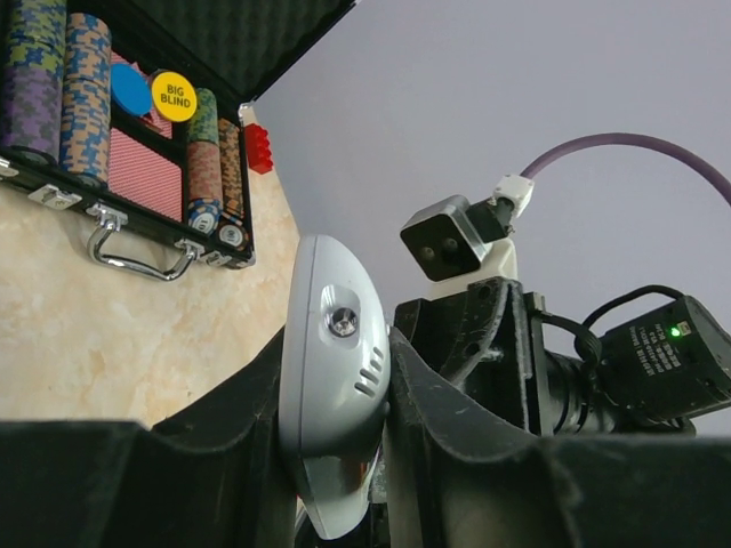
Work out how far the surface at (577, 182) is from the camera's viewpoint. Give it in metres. 0.689
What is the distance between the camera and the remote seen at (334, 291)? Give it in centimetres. 9.8
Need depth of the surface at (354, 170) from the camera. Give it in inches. 30.1
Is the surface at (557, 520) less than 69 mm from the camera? yes
